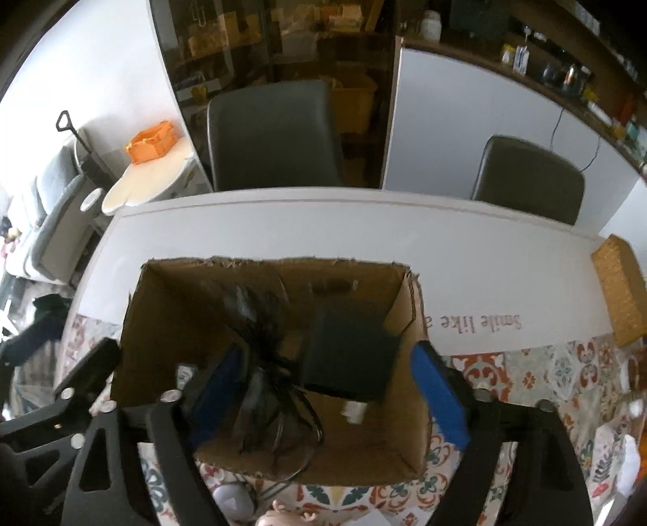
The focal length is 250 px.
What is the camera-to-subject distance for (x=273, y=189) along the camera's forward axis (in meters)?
0.440

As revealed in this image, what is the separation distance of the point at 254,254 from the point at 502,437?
367 mm

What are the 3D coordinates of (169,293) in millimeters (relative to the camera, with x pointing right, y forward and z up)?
(-160, 217, -15)

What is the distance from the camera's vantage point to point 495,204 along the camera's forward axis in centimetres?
41.5

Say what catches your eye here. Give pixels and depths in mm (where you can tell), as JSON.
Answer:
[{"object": "black feathered hairband", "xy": [267, 364]}, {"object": "black box", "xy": [348, 356]}, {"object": "woven basket", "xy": [619, 291]}, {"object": "open cardboard box", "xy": [170, 324], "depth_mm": 218}]

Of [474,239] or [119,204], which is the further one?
[119,204]

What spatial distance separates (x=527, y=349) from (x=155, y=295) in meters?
0.473

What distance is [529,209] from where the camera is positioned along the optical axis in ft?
1.342

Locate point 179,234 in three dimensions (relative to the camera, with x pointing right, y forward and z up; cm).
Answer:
(-27.4, 39.9, 8.2)

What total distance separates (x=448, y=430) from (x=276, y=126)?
2.424 feet

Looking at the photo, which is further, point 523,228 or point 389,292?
point 523,228

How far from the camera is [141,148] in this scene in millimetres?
939

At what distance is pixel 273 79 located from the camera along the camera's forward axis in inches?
27.34

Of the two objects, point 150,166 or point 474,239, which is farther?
point 150,166

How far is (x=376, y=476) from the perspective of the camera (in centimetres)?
11.4

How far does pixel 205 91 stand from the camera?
2.265ft

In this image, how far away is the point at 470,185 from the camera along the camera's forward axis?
0.841 meters

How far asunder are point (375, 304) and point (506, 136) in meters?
0.453
